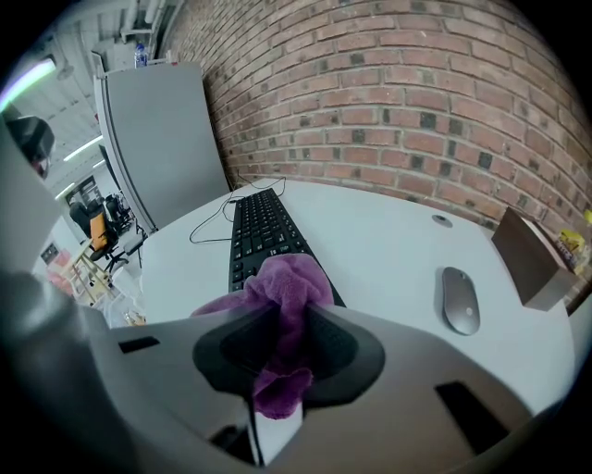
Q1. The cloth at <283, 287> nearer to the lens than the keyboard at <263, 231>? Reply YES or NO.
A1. YES

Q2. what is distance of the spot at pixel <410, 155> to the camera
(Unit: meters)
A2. 0.292 meters

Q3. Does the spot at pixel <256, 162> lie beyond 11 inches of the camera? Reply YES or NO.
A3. YES

